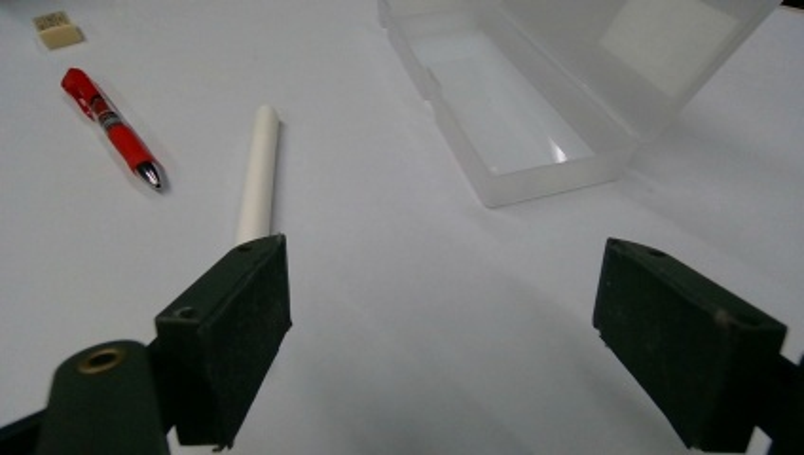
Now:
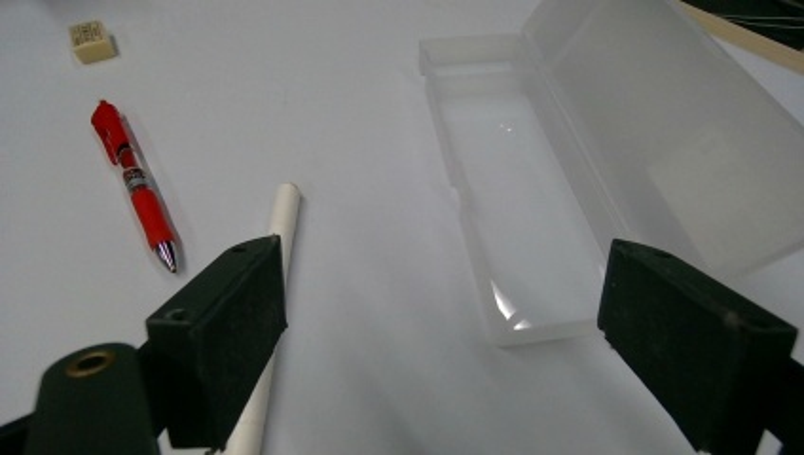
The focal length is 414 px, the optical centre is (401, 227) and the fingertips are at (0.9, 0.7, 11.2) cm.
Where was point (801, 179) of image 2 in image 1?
out of view
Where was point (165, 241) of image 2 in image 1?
[146, 162]
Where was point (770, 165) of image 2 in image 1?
out of view
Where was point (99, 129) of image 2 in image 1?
[70, 90]
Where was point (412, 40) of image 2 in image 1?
[370, 5]
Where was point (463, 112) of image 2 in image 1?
[428, 47]
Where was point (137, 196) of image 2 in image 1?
[113, 132]
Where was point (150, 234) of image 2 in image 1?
[129, 157]
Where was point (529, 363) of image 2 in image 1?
[523, 215]
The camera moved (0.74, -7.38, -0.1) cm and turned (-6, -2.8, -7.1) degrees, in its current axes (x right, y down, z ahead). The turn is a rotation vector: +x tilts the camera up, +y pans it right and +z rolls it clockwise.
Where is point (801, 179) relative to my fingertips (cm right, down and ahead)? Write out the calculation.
In image 1: out of view, so can't triangulate
Estimated depth: about 14.2 cm
Right of the camera = (x - centre x) * depth / focal length = (801 - 401) * 14.2 / 414 = 13.7 cm
Down from the camera = (y - centre y) * depth / focal length = (179 - 227) * 14.2 / 414 = -1.6 cm
From the fingertips = (right, down, depth) - fingertips = (13.7, -1.6, 14.2) - (0.9, 0.7, 11.2) = (12.8, -2.3, 3.0) cm
Would closing now pinch that exact spot? no
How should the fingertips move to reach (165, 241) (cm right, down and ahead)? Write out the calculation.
In image 1: (146, 162)
Lens distortion: small
Corrected for the turn = (146, 162) rotated by (6, 2.8, 7.1) degrees = (179, 89)
Parallax in y = 89 - 241 = -152 px
Pixels from centre = 89 - 227 = -138 px
Depth = (focal length * move down - pixels from centre * move ahead) / parallax = (414 * (-7.38) - (-138) * (-0.1)) / (-152) = (-3055.32 - 13.8) / (-152) = -3069.12 / (-152) = 20.2 cm
Right of the camera = (x - centre x) * depth / focal length = (165 - 401) * 20.2 / 414 = -11.5 cm
Down from the camera = (y - centre y) * depth / focal length = (241 - 227) * 20.2 / 414 = 0.7 cm
From the fingertips = (right, down, depth) - fingertips = (-11.5, 0.7, 20.2) - (0.9, 0.7, 11.2) = (-12.4, 0.0, 9.0) cm
Would closing now pinch that exact spot? no
